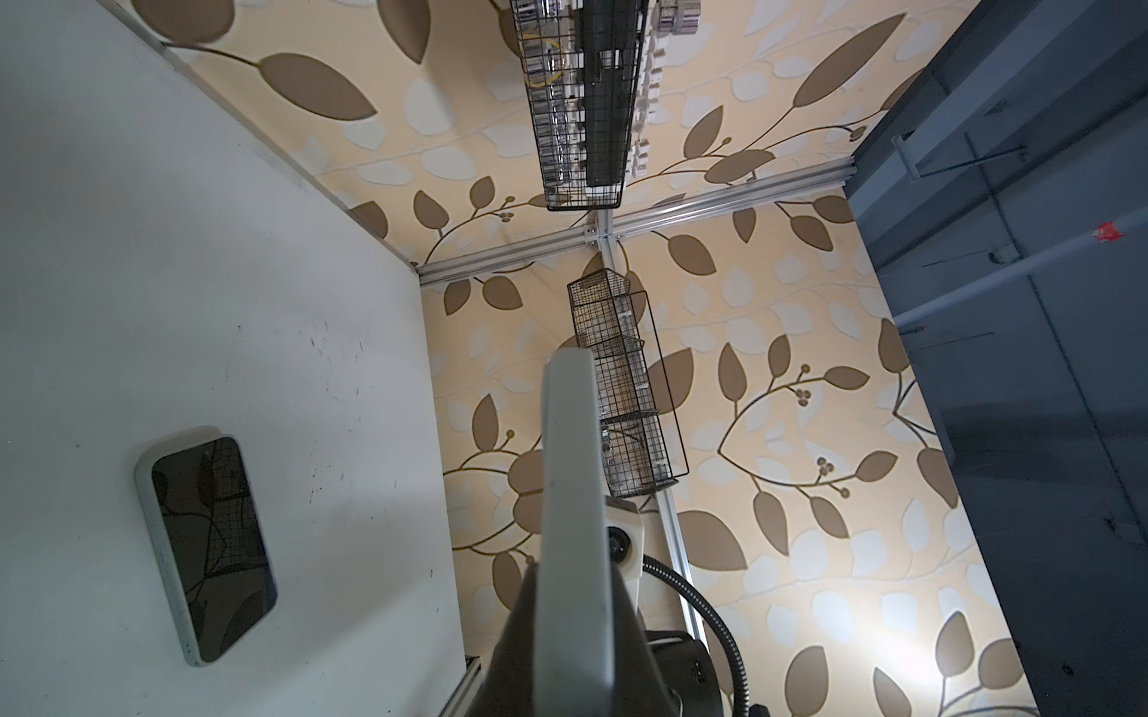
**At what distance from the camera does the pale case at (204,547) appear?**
Looks like 30.1cm.

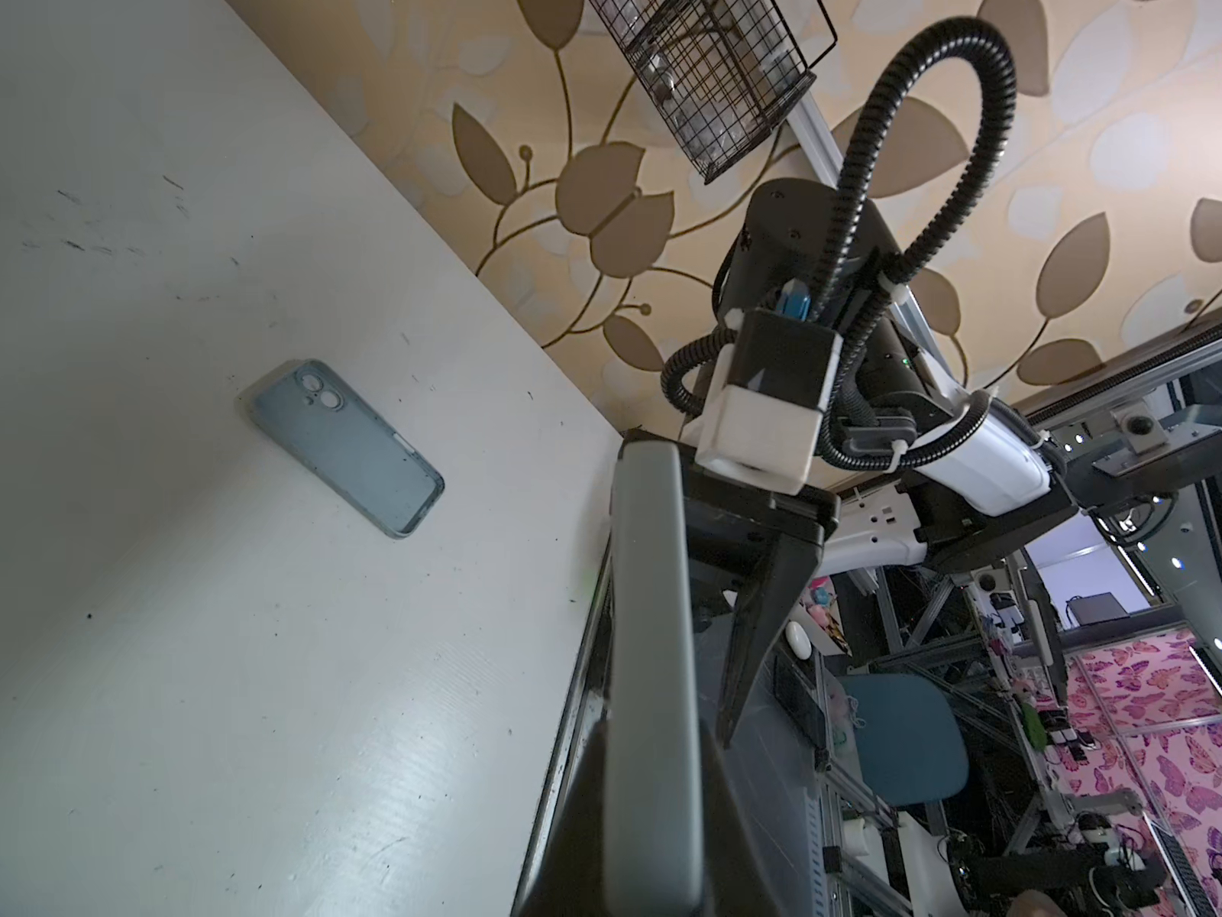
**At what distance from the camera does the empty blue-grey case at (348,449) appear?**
Looks like 42.4cm.

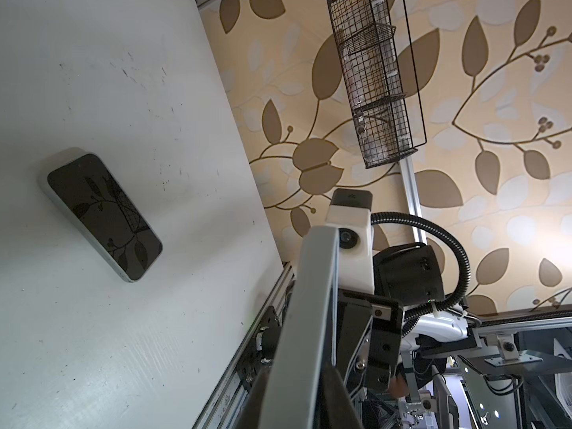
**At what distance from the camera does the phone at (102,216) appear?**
Looks like 31.9cm.

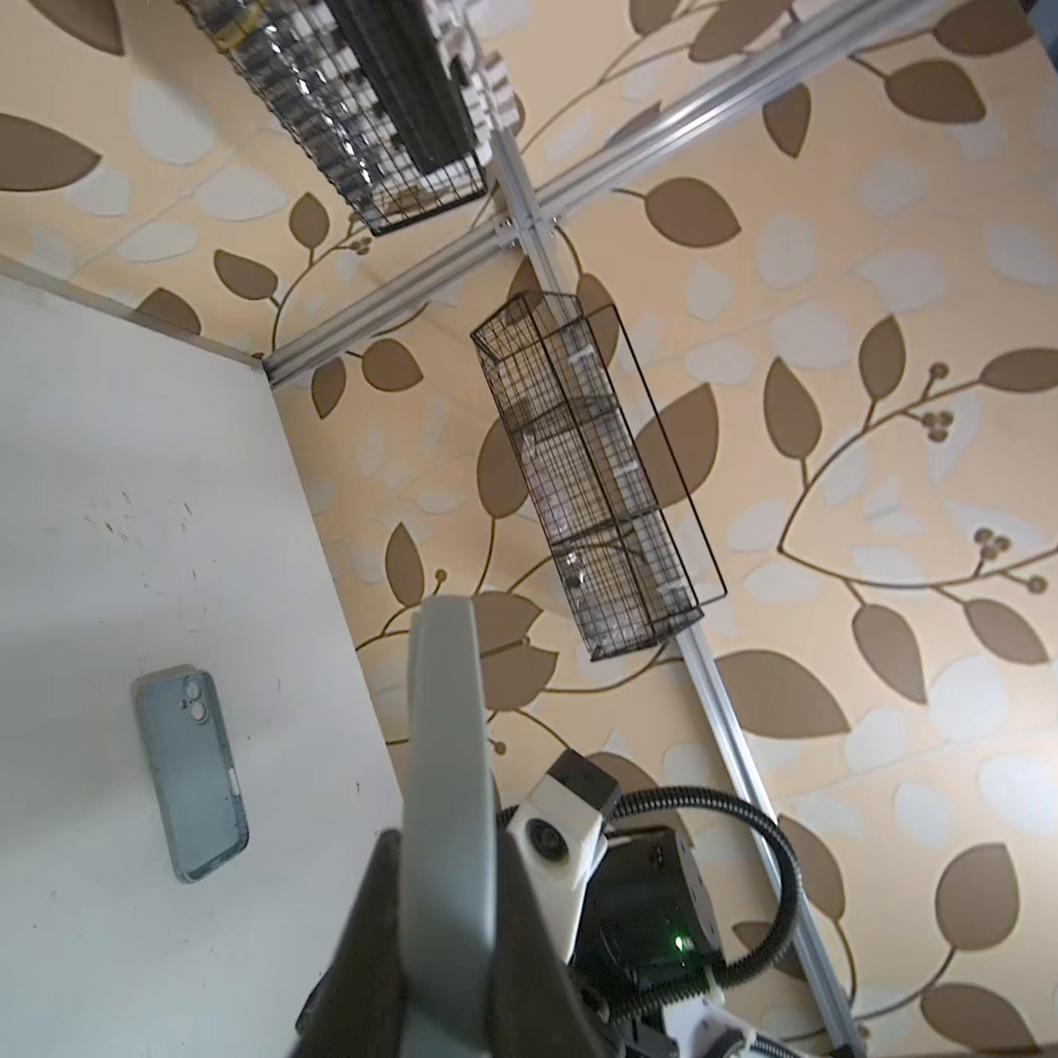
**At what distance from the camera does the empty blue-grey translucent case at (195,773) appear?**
Looks like 49.3cm.

